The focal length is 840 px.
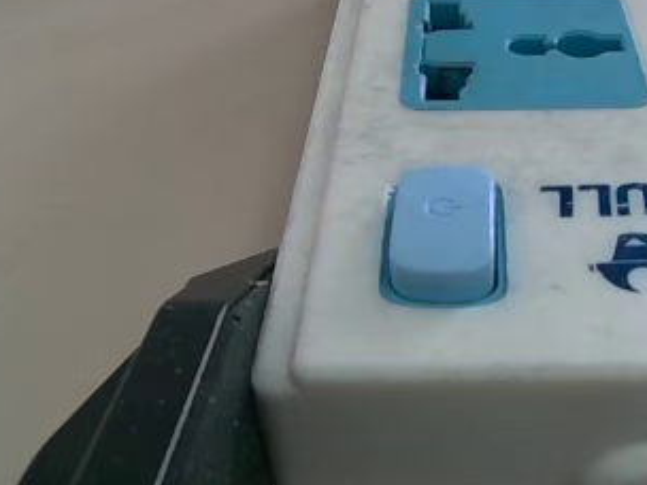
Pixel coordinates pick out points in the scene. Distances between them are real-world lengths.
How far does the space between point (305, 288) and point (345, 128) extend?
0.095 ft

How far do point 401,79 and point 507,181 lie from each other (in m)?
0.027

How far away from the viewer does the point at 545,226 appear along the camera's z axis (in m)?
0.089

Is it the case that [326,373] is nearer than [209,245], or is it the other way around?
[326,373]

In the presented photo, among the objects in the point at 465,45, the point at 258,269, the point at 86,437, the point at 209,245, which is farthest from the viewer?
the point at 209,245

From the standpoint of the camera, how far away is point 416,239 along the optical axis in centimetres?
8.6

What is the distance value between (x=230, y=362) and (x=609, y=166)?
50 mm

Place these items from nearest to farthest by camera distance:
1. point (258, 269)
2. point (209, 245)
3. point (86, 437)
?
point (86, 437) → point (258, 269) → point (209, 245)

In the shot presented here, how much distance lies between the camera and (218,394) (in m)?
0.073

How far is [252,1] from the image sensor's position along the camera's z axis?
0.693 feet

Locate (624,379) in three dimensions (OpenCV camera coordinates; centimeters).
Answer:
(2.8, 1.3, 7.4)

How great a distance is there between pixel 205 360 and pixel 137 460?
1.2cm

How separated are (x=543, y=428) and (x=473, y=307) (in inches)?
0.53

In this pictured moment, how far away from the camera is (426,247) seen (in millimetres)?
85

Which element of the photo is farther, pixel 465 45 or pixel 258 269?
pixel 465 45

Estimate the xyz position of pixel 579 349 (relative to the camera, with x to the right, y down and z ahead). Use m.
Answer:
(0.024, 0.010, 0.076)

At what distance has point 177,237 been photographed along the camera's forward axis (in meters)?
0.148

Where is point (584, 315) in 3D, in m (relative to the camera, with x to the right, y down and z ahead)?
(0.025, 0.007, 0.079)

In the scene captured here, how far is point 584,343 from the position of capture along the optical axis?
7.7 centimetres

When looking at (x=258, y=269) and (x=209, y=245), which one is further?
(x=209, y=245)

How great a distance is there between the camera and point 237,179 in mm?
158

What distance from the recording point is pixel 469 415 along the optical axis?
0.260 ft
